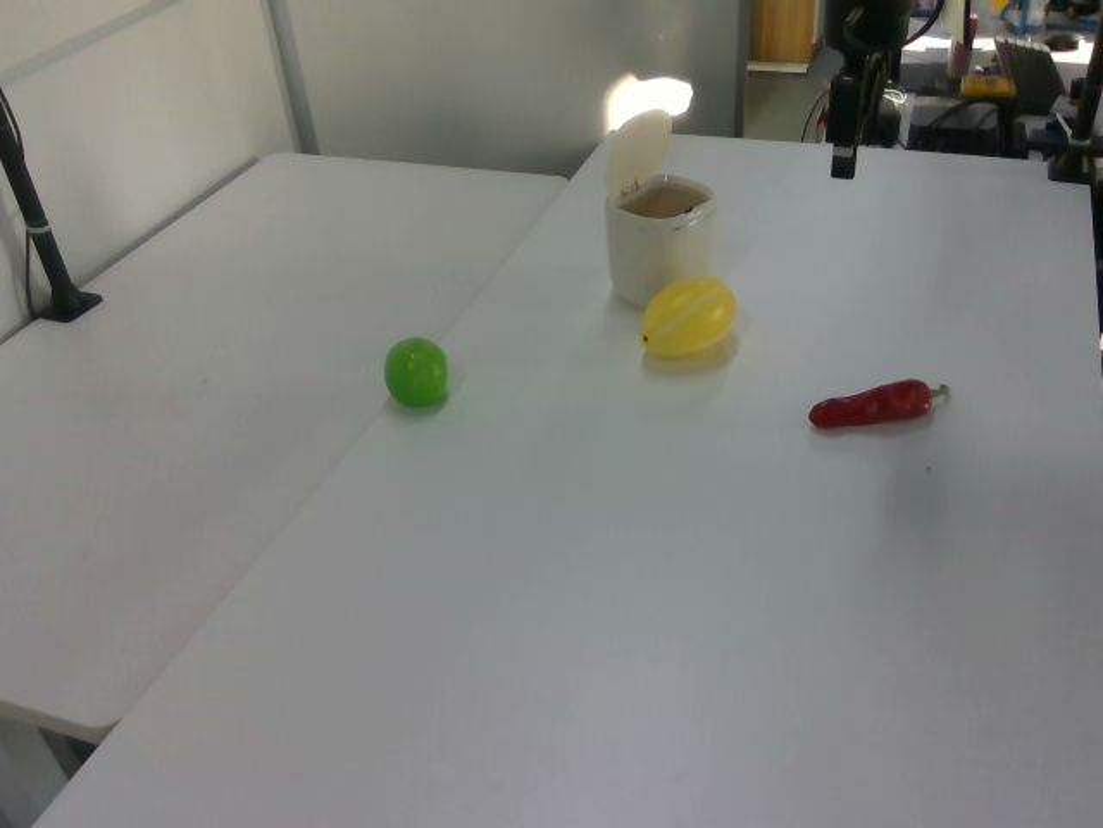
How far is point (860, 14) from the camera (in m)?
0.92
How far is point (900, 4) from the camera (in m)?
0.91
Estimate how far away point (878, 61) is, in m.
0.98
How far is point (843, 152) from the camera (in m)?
0.98
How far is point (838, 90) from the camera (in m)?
0.93
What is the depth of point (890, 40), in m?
0.93
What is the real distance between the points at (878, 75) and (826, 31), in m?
0.06
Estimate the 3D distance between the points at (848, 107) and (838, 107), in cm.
0.9
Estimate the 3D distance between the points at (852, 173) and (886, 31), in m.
0.13
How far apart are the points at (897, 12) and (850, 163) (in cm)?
13.6
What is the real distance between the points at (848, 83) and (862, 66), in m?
0.03
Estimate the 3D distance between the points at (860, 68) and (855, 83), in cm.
2.7
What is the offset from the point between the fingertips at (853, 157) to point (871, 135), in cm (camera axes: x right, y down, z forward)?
2.4, -2.8, 2.4
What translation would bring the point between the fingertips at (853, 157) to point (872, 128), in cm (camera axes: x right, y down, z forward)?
2.4, -3.4, 1.9
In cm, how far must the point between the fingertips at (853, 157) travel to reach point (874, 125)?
4.7
